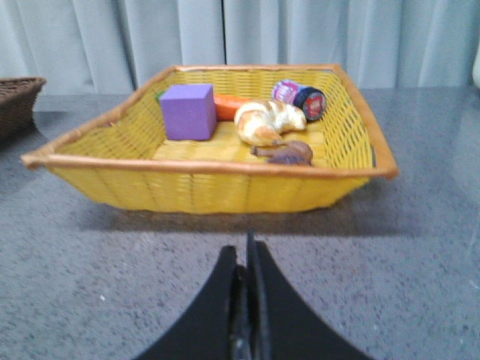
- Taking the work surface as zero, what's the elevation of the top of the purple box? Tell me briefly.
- Its top is 6.9 cm up.
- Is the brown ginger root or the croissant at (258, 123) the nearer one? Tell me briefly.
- The brown ginger root, by the look of it.
